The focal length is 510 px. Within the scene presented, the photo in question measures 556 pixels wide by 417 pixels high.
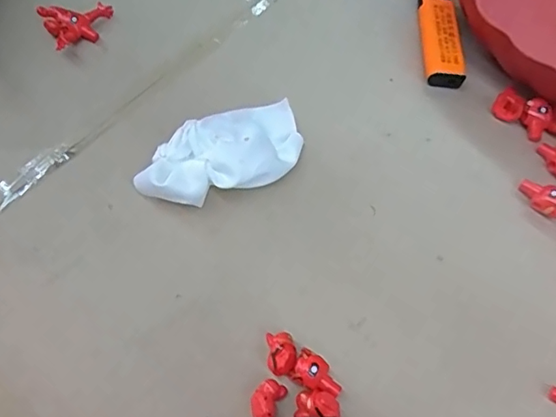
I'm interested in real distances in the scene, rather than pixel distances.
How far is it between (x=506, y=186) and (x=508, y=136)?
0.120ft

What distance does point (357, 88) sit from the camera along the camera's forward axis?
0.335 m

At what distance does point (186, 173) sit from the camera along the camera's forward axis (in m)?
0.278

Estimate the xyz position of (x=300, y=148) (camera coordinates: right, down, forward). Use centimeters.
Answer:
(1.3, -3.5, 30.6)

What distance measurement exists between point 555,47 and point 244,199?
0.245 meters

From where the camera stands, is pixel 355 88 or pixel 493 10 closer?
pixel 355 88

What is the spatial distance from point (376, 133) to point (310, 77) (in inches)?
2.21

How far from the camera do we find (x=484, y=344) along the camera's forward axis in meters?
0.272

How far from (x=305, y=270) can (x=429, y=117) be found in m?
0.130

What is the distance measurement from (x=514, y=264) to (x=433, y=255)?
1.72 inches

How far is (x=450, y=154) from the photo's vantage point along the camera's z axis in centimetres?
31.6

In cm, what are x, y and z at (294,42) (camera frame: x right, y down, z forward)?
(1.1, -11.4, 35.2)

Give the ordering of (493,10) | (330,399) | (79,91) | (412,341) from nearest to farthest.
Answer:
(330,399) → (412,341) → (79,91) → (493,10)

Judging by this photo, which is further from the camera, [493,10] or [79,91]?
[493,10]

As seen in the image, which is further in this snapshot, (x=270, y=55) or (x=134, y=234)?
(x=270, y=55)

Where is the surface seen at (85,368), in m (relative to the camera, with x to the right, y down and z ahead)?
(-0.099, 0.082, 0.255)

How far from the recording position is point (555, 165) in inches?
12.25

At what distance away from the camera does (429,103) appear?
1.095 ft

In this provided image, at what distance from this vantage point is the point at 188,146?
289mm

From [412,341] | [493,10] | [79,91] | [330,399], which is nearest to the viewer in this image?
[330,399]

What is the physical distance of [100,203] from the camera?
0.953ft

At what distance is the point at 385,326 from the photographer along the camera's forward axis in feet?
0.900

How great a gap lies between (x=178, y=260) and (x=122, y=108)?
0.111 m
